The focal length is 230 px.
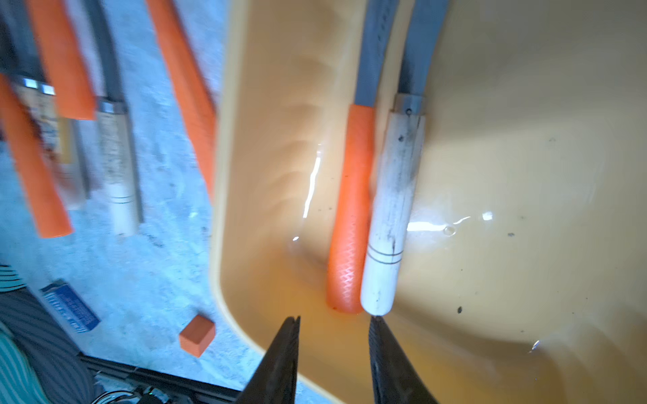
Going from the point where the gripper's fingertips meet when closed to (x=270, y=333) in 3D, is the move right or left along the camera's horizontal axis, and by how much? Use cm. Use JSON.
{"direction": "left", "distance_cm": 4.1}

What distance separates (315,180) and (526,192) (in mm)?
126

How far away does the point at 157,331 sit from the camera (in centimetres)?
36.8

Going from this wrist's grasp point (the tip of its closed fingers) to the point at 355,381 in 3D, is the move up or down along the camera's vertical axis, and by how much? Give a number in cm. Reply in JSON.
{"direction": "down", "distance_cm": 6.4}

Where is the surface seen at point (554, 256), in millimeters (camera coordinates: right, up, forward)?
(134, -32, 135)

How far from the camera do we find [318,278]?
7.48 inches

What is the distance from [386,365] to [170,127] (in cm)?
22.5

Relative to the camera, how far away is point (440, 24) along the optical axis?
106mm

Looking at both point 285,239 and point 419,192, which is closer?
point 419,192

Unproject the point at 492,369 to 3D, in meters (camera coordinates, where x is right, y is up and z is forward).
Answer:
(0.123, -0.120, 0.172)

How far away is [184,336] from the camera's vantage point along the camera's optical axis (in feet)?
0.920

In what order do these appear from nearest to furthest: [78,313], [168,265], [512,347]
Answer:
[512,347]
[168,265]
[78,313]

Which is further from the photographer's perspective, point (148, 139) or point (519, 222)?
point (148, 139)

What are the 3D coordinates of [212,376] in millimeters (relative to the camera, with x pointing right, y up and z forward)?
(-193, -271, 372)

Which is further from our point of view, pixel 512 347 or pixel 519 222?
pixel 512 347

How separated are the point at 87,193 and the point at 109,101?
0.153m

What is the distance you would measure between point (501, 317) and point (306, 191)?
0.164 m

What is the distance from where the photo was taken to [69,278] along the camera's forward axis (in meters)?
0.393

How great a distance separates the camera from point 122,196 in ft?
0.731

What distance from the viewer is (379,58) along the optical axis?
4.80 inches

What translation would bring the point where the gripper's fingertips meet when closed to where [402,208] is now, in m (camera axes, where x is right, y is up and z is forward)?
(0.041, 0.046, 0.036)

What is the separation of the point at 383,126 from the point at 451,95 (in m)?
0.037

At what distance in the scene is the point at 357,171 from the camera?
143 millimetres

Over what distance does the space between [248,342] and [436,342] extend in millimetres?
143

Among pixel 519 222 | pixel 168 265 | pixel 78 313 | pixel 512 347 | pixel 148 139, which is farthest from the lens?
pixel 78 313

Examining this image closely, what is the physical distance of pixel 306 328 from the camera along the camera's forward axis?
16.5 centimetres

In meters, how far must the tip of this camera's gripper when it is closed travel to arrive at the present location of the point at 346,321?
0.091
